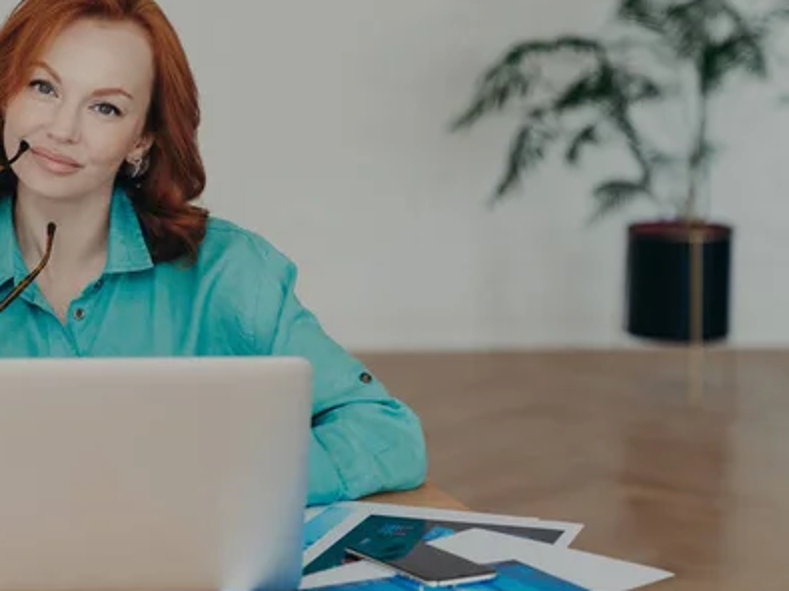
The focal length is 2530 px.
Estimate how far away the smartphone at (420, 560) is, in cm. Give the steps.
Edges: (346, 548), (494, 575)
Physical size parallel to the image plane: about 11.4 cm
Apparent size = sqrt((494 - 346)^2 + (575 - 548)^2) = 150 px
Depth = focal length * physical size / apparent size = 2530 * 11.4 / 150 = 192.3 cm
